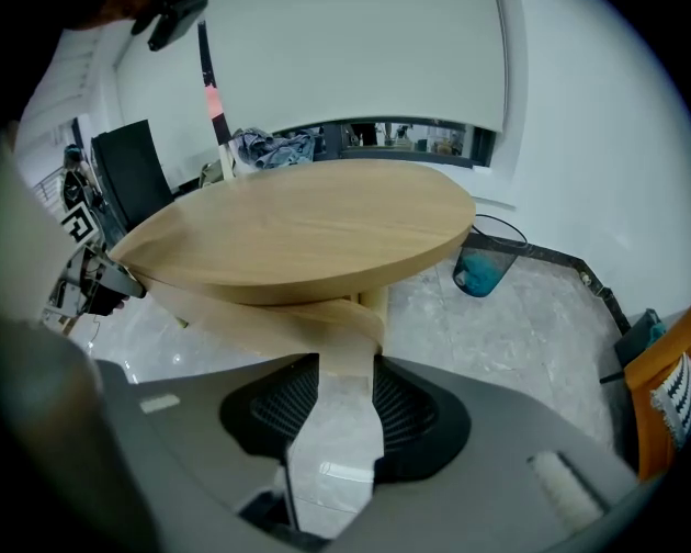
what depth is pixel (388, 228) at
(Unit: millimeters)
97 millimeters.
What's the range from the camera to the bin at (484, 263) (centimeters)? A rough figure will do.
49 centimeters.
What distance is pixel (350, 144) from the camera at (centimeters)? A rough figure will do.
92 centimeters.
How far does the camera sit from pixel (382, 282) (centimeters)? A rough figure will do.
9 centimeters.
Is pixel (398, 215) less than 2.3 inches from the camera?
No.
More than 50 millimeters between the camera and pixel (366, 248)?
Yes.
